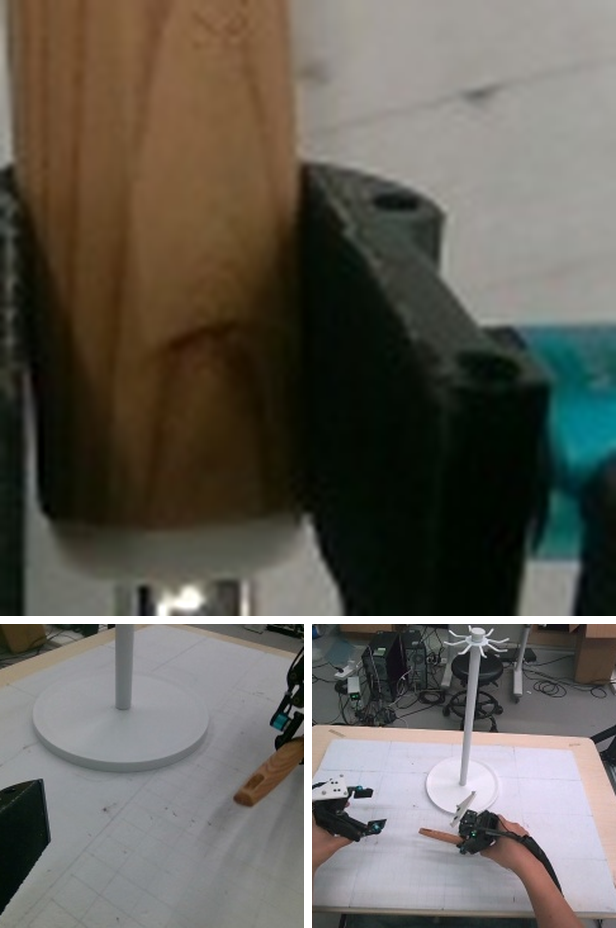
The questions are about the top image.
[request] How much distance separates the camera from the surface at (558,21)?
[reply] 0.144 m
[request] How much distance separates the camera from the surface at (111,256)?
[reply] 0.091 m
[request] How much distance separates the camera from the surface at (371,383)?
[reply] 0.083 m
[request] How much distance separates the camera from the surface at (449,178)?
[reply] 0.141 m
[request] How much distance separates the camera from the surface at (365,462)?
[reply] 0.085 m
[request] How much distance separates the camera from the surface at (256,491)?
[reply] 0.094 m
